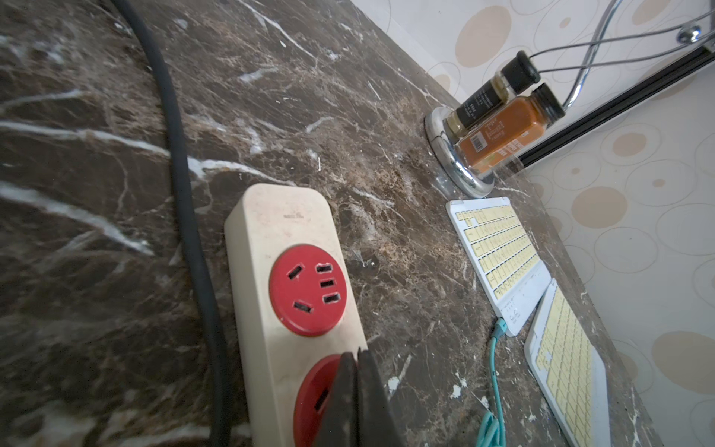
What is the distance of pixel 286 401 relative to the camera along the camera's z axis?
0.276ft

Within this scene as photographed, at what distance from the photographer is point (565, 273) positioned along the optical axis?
52.4 centimetres

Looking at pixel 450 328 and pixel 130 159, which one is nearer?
pixel 130 159

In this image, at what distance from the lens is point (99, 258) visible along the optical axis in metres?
0.092

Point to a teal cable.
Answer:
(495, 371)

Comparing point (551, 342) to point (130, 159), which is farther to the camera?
point (551, 342)

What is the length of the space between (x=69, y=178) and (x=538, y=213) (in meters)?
0.754

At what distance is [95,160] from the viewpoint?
104 mm

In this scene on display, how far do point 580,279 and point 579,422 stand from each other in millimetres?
440

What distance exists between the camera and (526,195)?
1.972ft

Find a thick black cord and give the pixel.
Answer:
(182,193)

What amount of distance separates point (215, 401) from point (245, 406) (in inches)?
0.49

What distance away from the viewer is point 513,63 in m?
0.295

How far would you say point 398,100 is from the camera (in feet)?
1.120

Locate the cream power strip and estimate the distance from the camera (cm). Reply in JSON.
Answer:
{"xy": [279, 240], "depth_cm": 10.7}

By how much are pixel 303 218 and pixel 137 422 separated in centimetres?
8.7

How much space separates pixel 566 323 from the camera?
0.379 meters

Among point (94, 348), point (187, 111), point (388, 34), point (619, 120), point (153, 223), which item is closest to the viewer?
point (94, 348)

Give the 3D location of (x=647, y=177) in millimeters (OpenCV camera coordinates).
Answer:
(698, -102, 596)

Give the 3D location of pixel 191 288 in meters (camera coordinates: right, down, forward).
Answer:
(-0.069, 0.026, 0.106)
